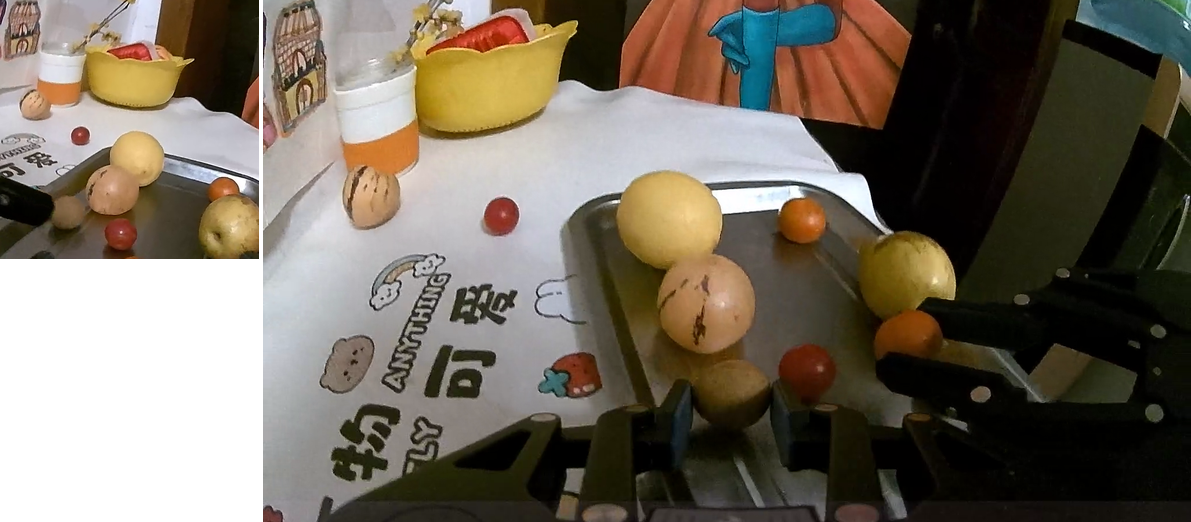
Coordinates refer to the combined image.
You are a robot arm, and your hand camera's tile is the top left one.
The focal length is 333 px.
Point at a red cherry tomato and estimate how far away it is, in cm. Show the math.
Pixel: (121, 234)
Edges: (104, 234), (136, 234)
Span in pixels = 136 - 104 = 32 px
True span ~ 2.4 cm
Depth = focal length * true span / span in pixels = 333 * 2.4 / 32 = 25.0 cm
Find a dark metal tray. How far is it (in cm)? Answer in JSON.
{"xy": [179, 190], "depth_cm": 35.2}
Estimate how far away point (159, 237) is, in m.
0.27
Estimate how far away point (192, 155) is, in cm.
45.5
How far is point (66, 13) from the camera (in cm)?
56.2
